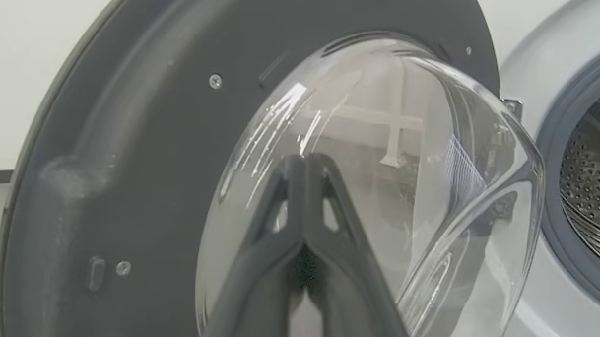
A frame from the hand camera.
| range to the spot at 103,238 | 23.1 cm |
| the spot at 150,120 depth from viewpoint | 23.4 cm |
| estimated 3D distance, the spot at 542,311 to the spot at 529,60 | 30.9 cm |
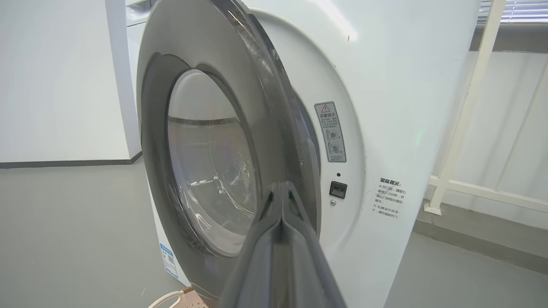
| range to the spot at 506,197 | 89.7 cm |
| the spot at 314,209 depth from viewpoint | 15.9 cm |
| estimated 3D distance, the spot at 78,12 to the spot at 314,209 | 217.2 cm |
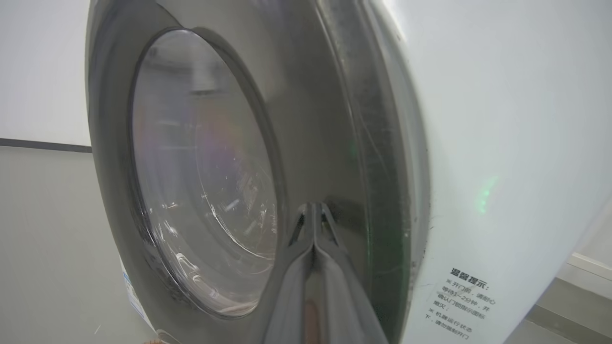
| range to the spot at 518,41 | 11.3 cm |
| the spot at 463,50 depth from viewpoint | 13.2 cm |
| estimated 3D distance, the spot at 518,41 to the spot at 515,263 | 12.5 cm |
